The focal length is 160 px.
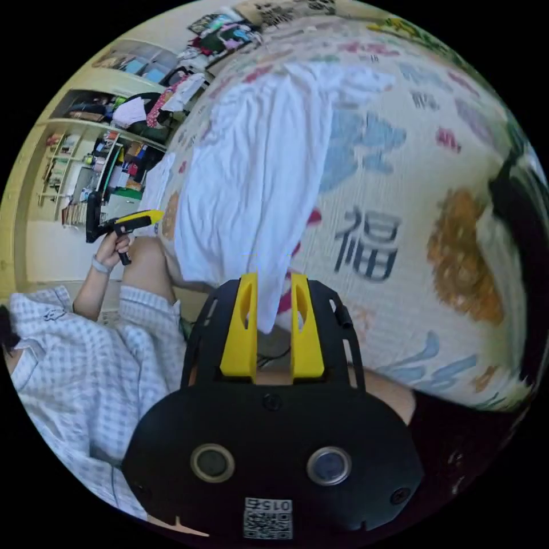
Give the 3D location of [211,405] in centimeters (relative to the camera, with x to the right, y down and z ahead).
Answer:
(-2.0, 4.3, 4.1)

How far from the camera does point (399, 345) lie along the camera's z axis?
0.152m

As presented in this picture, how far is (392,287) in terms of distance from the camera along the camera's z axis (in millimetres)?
160

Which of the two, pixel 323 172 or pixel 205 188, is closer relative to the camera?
pixel 323 172

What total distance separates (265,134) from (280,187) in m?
0.157

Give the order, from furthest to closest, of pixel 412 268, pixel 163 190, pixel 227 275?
pixel 163 190
pixel 227 275
pixel 412 268

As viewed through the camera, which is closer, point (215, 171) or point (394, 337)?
point (394, 337)

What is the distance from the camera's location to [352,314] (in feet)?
0.609

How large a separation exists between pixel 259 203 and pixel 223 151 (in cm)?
22.9

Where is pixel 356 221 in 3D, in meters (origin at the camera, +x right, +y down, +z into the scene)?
(0.108, -0.071, 0.183)

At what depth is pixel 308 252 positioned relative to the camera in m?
0.218

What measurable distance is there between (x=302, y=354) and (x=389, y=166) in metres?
0.251

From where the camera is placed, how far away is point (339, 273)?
195mm

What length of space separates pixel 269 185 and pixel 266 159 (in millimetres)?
63

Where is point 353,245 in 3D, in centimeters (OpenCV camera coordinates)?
(10.3, -4.0, 18.6)

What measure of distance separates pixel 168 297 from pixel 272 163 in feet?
1.551

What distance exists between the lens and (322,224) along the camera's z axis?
20.7cm

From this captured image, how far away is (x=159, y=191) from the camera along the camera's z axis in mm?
522

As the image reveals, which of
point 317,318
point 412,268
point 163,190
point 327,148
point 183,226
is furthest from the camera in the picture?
point 163,190

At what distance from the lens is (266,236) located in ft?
0.834

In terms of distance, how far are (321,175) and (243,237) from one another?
0.167 m

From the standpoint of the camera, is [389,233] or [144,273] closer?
[389,233]

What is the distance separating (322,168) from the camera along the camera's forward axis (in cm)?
20.3
